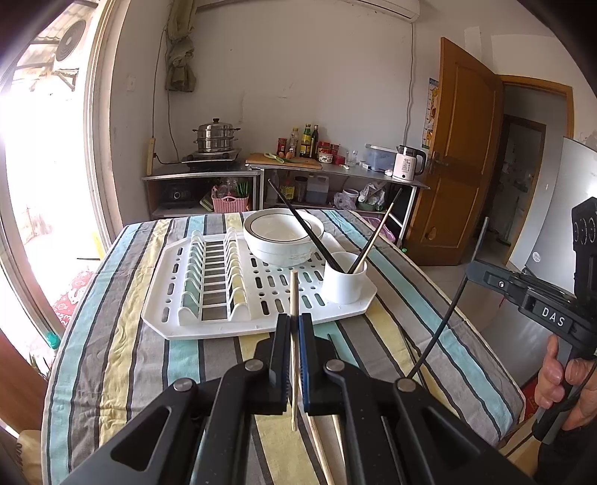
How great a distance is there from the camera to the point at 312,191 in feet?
5.345

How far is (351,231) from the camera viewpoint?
24.82 inches

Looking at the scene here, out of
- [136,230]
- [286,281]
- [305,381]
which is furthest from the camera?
[136,230]

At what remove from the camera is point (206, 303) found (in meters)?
0.346

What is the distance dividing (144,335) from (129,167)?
3.746ft

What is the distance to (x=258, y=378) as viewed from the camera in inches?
2.96

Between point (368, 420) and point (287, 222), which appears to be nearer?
point (368, 420)

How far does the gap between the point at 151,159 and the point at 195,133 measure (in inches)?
19.20

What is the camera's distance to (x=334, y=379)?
74mm

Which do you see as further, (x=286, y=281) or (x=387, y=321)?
(x=286, y=281)

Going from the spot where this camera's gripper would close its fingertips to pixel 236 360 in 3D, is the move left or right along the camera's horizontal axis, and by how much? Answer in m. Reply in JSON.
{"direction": "left", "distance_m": 0.077}

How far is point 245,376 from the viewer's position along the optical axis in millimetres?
73

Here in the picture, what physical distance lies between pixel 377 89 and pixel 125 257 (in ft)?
6.205

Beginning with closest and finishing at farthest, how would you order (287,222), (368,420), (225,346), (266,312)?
(368,420) → (225,346) → (266,312) → (287,222)

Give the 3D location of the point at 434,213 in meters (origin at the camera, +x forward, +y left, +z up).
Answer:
(1.552, -1.099, 0.375)

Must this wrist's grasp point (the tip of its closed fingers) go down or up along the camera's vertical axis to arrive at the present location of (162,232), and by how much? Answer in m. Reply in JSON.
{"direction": "up", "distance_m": 0.111}

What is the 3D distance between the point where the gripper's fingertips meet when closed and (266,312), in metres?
0.224

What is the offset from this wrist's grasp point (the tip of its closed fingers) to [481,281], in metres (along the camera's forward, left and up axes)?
(0.019, -0.161, 0.017)

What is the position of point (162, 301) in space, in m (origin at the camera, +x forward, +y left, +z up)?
(0.328, 0.219, -0.066)

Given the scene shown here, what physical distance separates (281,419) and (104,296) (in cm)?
38.1

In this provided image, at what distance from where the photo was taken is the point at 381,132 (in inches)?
59.96

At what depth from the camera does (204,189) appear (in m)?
1.363

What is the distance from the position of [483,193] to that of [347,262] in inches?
80.21

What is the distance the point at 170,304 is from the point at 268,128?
1543mm

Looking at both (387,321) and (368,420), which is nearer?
(368,420)

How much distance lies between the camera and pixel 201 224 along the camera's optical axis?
22.74 inches

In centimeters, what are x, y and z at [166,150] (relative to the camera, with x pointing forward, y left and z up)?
(129.7, 91.8, 78.5)
